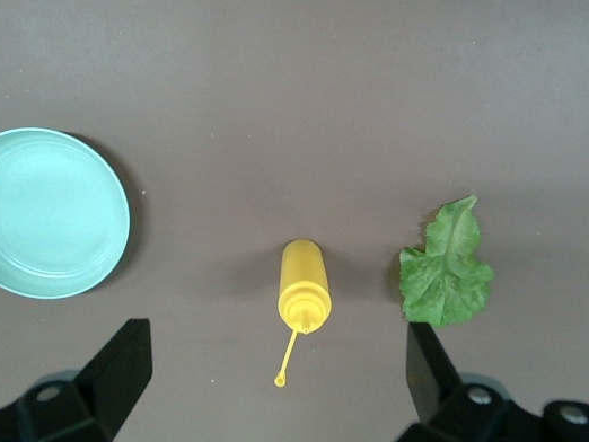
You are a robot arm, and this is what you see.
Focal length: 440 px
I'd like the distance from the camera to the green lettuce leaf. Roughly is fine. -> The camera is 53 centimetres from the green lettuce leaf.
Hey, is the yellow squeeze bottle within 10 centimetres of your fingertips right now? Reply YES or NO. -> NO.
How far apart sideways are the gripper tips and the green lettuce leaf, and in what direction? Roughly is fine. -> 17 centimetres to the right, roughly.
